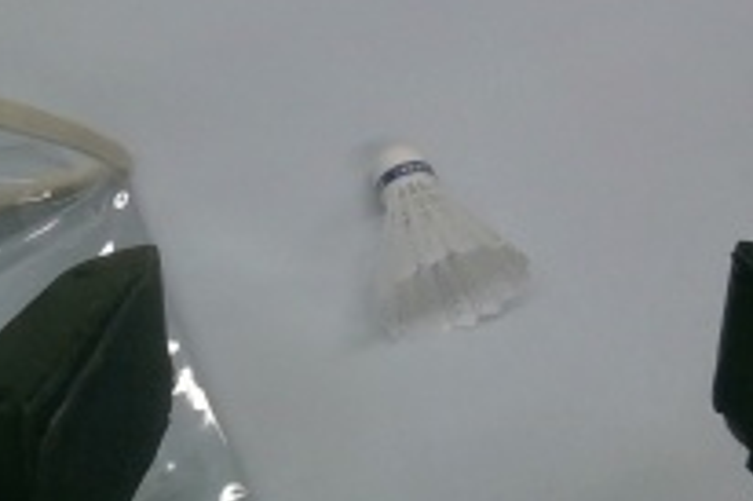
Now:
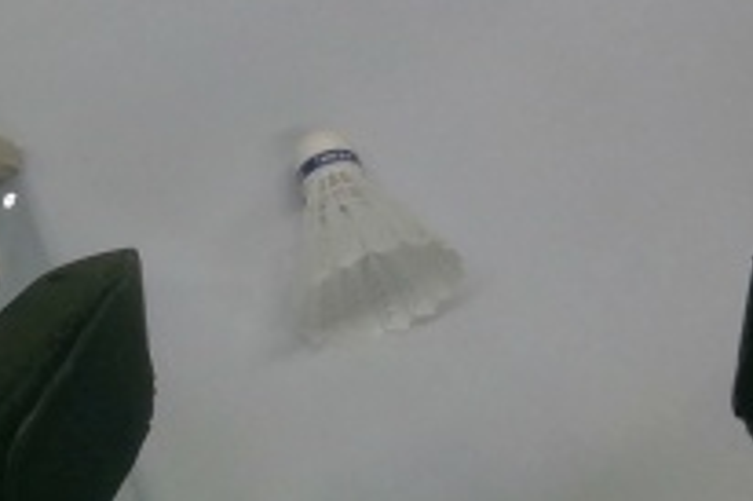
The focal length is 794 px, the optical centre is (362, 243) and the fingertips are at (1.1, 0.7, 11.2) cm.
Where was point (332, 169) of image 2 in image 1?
[410, 179]
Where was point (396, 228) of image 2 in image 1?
[469, 233]
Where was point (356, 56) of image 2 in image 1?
[429, 77]
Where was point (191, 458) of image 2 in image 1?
[284, 435]
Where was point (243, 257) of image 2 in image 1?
[329, 256]
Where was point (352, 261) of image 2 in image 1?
[430, 262]
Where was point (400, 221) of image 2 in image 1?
[472, 226]
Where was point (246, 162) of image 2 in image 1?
[333, 170]
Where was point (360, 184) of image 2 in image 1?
[435, 193]
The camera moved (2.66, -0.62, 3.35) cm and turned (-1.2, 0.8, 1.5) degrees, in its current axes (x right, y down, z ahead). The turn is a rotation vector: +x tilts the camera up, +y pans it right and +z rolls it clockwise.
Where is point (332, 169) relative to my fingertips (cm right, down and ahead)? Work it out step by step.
Match in image 1: (410, 179)
Lens distortion: small
Without the rotation = (410, 179) rotated by (1.2, -0.8, -1.5) degrees = (397, 161)
Shift in x = 397 - 332 = 65 px
Pixels from centre = 397 - 362 = 35 px
Depth = (focal length * move right - pixels from centre * move ahead) / shift = (794 * 2.66 - 35 * 3.35) / 65 = (2112.04 - 117.25) / 65 = 1994.79 / 65 = 30.7 cm
Right of the camera = (x - centre x) * depth / focal length = (332 - 362) * 30.7 / 794 = -1.2 cm
Down from the camera = (y - centre y) * depth / focal length = (169 - 243) * 30.7 / 794 = -2.9 cm
From the fingertips = (right, down, depth) - fingertips = (-1.2, -2.9, 30.7) - (1.1, 0.7, 11.2) = (-2.3, -3.6, 19.5) cm
Is that point where the fingertips would close? no
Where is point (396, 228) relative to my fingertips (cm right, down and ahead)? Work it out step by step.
Match in image 1: (469, 233)
Lens distortion: small
Without the rotation = (469, 233) rotated by (1.2, -0.8, -1.5) degrees = (457, 214)
Shift in x = 457 - 396 = 61 px
Pixels from centre = 457 - 362 = 95 px
Depth = (focal length * move right - pixels from centre * move ahead) / shift = (794 * 2.66 - 95 * 3.35) / 61 = (2112.04 - 318.25) / 61 = 1793.79 / 61 = 29.4 cm
Right of the camera = (x - centre x) * depth / focal length = (396 - 362) * 29.4 / 794 = 1.3 cm
Down from the camera = (y - centre y) * depth / focal length = (228 - 243) * 29.4 / 794 = -0.6 cm
From the fingertips = (right, down, depth) - fingertips = (1.3, -0.6, 29.4) - (1.1, 0.7, 11.2) = (0.2, -1.3, 18.2) cm
Is that point where the fingertips would close? no
